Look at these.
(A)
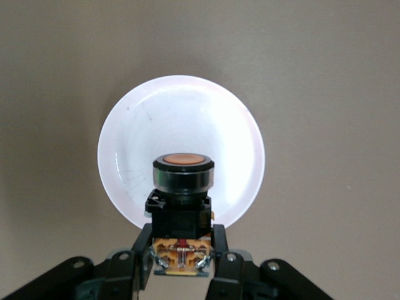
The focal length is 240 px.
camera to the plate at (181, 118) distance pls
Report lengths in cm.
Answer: Somewhere near 27.1 cm.
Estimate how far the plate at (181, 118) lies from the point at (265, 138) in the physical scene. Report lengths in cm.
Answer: Roughly 9.7 cm.
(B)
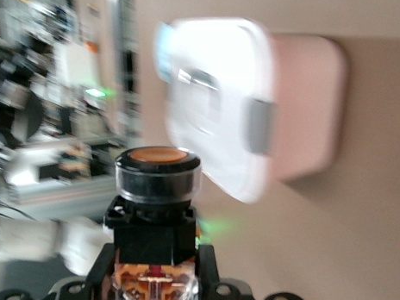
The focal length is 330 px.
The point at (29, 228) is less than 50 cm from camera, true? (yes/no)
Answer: no
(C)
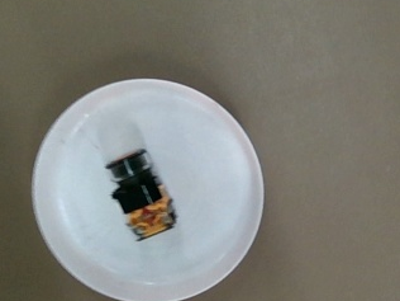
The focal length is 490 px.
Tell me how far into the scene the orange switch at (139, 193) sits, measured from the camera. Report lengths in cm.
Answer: Close to 38.7 cm.
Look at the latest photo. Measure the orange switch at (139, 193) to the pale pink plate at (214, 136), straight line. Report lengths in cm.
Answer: It's about 7.4 cm.
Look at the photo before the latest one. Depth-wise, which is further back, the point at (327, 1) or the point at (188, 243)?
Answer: The point at (327, 1) is more distant.
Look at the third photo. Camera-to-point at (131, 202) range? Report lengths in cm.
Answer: Maybe 38.8 cm.
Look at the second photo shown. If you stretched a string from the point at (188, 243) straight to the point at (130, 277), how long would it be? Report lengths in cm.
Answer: I'd say 2.6 cm.
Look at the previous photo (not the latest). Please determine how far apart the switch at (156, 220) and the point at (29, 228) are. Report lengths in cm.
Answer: ~87.7 cm
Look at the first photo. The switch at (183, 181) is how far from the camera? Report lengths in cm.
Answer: Around 12.3 cm.
